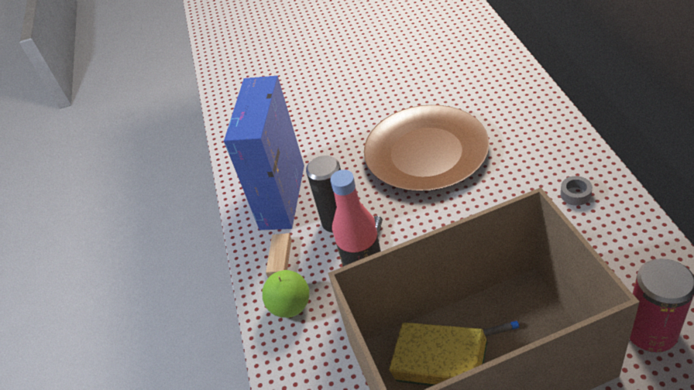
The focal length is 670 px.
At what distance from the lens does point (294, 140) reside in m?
1.168

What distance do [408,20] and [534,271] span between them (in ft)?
2.410

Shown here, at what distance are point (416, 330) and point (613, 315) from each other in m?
0.267

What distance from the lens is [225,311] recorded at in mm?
1844

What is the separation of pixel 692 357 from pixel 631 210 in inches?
10.08

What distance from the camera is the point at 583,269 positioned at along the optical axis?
2.720ft

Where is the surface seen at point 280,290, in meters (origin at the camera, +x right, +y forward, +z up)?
(-0.097, 0.964, -0.138)

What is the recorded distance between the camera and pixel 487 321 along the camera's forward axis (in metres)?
0.942

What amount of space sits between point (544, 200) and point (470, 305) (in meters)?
0.198

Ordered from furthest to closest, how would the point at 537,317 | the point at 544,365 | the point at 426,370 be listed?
the point at 537,317
the point at 426,370
the point at 544,365

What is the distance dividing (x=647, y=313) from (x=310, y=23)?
1.025 metres

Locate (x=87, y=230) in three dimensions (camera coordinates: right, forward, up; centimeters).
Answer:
(-83.7, 215.6, -11.4)

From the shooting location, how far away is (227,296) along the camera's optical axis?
1.878 m

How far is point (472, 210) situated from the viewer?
1091 millimetres

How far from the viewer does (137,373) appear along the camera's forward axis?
1.754m

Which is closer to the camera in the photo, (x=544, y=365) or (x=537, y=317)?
(x=544, y=365)

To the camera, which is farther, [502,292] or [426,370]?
[502,292]

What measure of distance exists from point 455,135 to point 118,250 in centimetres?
127.6

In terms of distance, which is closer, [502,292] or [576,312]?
[576,312]

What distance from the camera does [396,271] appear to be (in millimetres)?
875

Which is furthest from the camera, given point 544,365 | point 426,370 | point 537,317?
point 537,317

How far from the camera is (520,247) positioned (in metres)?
0.939

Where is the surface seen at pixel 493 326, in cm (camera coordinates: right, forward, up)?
(20.5, 93.5, -18.3)
